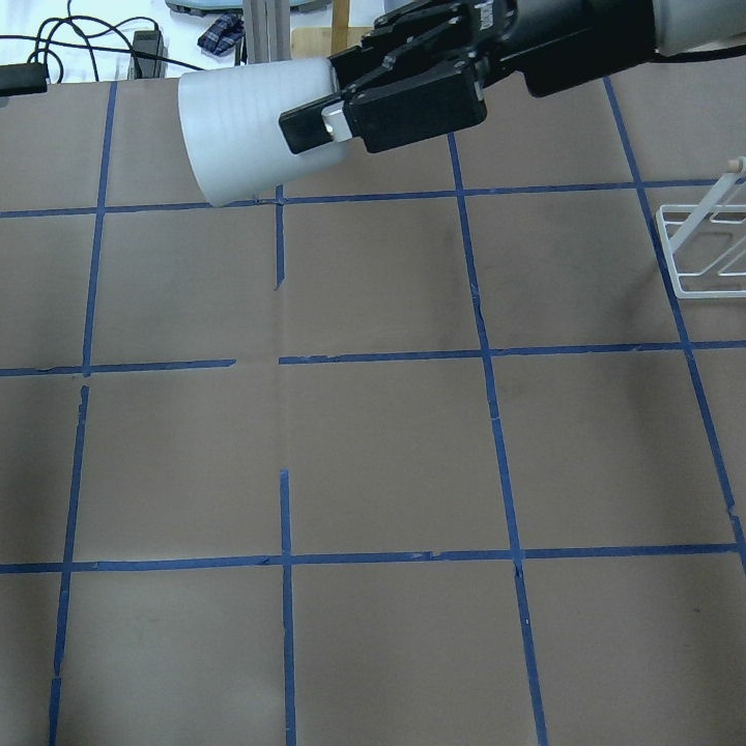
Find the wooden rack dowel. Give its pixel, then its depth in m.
(737, 165), 0.760 m
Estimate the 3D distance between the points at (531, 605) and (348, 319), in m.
0.38
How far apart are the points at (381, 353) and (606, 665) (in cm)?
40.4
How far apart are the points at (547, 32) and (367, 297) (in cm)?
58.6
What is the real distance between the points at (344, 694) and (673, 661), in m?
0.33
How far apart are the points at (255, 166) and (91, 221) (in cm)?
63.1
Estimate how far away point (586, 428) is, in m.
0.83
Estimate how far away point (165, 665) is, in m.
0.75
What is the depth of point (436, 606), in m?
0.76
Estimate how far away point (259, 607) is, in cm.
76.7
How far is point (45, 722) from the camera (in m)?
0.73
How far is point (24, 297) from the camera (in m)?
0.94
